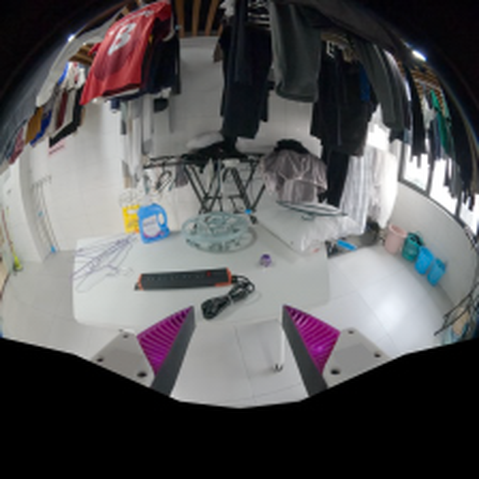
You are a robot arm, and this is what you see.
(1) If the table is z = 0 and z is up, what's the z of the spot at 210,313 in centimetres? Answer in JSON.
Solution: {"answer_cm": 1.9}
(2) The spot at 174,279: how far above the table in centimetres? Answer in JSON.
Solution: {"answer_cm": 3.6}
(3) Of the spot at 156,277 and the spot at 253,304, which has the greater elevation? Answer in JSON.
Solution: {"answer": "spot at 156,277"}
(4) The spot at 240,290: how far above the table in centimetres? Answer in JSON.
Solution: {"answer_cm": 2.9}
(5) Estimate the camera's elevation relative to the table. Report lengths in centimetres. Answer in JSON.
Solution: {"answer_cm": 46.3}
